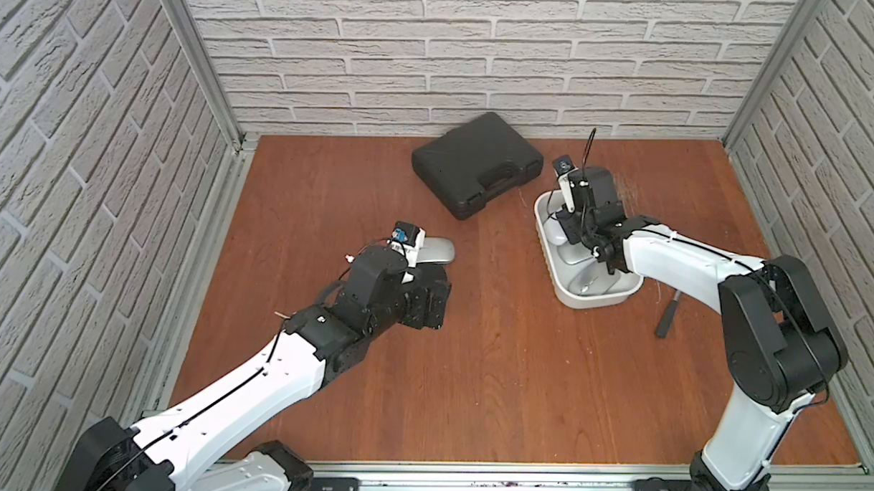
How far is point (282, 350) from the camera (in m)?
0.56
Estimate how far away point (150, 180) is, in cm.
92.8
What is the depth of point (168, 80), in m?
0.99
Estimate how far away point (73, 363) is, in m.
0.75
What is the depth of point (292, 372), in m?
0.53
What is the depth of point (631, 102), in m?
1.20
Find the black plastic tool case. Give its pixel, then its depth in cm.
(467, 166), 111.2 cm
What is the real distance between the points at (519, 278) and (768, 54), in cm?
69.9
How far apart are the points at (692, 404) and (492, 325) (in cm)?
35.2
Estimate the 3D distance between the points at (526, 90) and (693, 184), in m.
0.43
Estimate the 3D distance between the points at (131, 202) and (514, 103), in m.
0.78
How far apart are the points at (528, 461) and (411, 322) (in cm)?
29.4
